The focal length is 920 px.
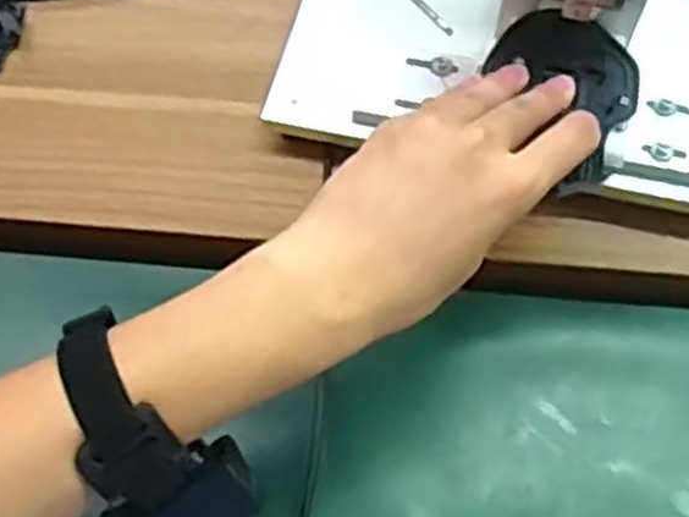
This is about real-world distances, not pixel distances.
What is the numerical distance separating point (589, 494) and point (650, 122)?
19.3 cm

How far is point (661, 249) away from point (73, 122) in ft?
1.101

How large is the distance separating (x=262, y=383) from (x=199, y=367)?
26mm

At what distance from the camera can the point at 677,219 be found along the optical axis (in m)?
0.493

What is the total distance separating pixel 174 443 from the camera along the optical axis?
0.358 metres

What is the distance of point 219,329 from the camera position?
35.8 centimetres

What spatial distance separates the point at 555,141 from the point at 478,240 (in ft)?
0.174

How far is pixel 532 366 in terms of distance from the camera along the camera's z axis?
49.9 centimetres

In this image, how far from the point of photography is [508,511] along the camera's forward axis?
459 millimetres

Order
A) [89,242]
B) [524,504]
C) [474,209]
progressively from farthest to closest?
[89,242]
[524,504]
[474,209]

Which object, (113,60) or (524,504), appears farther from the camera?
(113,60)

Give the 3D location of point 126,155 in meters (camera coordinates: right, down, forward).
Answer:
(-0.127, -0.060, 0.525)

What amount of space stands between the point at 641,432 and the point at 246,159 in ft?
0.837

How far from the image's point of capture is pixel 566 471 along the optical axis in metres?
0.469

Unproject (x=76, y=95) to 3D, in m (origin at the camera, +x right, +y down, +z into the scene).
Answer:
(-0.163, -0.098, 0.543)

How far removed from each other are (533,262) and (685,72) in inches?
5.30

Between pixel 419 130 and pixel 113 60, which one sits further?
pixel 113 60

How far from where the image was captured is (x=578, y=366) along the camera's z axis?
49.9cm

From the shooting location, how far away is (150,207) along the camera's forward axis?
51.7cm

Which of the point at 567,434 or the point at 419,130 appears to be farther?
the point at 567,434

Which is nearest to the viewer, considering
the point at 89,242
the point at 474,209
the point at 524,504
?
the point at 474,209

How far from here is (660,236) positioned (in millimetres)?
497

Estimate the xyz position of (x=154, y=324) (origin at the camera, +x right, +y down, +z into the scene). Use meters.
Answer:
(-0.077, 0.026, 0.365)
